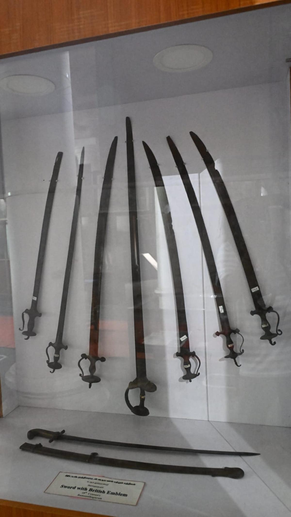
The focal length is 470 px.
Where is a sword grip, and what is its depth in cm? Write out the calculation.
Location: (267, 325)
Edge pixels: (261, 307), (274, 344)
Apparent size = √((274 - 261)² + (344 - 307)²) = 39 px
Real size ≈ 13.6 cm
Depth = focal length × real size / apparent size = 470 × 13.6 / 39 = 163.9 cm
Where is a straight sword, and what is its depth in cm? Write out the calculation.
Location: (136, 286)
Edge pixels: (128, 117), (141, 414)
Apparent size = √((141 - 128)² + (414 - 117)²) = 297 px
Real size ≈ 110.7 cm
Depth = focal length × real size / apparent size = 470 × 110.7 / 297 = 175.2 cm
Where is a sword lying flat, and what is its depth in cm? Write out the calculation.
Location: (130, 446)
Edge pixels: (27, 434), (257, 455)
Apparent size = √((257 - 27)² + (455 - 434)²) = 231 px
Real size ≈ 84.3 cm
Depth = focal length × real size / apparent size = 470 × 84.3 / 231 = 171.5 cm
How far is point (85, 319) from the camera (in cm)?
179.1
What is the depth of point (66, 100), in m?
1.675
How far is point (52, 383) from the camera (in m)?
1.869
